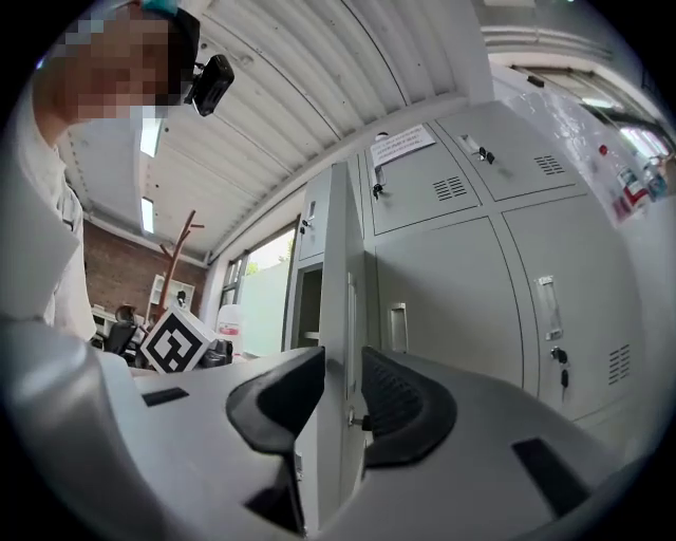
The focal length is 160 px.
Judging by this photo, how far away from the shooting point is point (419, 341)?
26.2 cm

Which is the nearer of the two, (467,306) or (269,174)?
(467,306)

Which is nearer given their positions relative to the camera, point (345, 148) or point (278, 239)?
point (345, 148)

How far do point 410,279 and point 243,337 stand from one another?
1572 mm

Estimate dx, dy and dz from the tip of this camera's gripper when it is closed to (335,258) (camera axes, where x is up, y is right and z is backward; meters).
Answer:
(0.062, 0.004, -0.022)

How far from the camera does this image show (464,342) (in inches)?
8.48

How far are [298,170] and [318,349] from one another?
6.880ft

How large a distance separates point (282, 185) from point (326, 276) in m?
2.159

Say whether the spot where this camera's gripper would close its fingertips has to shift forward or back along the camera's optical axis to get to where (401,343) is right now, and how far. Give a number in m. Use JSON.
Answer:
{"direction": "forward", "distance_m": 0.173}

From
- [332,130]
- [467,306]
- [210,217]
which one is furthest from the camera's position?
[210,217]

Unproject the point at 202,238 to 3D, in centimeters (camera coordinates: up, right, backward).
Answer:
(71.7, -314.8, -298.3)

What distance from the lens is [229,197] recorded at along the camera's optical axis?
2033 mm

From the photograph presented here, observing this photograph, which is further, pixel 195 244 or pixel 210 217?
pixel 195 244

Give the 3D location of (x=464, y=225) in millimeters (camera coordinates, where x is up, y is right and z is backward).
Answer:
(90, 257, -271)

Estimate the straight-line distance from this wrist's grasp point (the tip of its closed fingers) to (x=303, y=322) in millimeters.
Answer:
442

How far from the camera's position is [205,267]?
3.679 metres

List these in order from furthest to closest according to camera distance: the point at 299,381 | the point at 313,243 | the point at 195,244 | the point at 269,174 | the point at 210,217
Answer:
the point at 195,244 → the point at 210,217 → the point at 269,174 → the point at 313,243 → the point at 299,381

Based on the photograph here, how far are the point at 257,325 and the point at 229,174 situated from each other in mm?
2103

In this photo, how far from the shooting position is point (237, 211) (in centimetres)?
236.4

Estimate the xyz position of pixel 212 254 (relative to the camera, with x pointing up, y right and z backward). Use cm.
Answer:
(40.3, -333.5, -357.4)

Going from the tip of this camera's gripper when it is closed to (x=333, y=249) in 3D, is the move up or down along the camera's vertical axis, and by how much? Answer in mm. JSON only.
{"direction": "up", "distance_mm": 69}

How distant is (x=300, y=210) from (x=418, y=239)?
1968 millimetres

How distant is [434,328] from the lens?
254mm

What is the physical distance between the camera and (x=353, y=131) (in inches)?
51.51

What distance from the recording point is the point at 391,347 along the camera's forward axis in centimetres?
28.9

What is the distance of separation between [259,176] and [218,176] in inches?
23.66

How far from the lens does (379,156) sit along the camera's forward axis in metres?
0.486
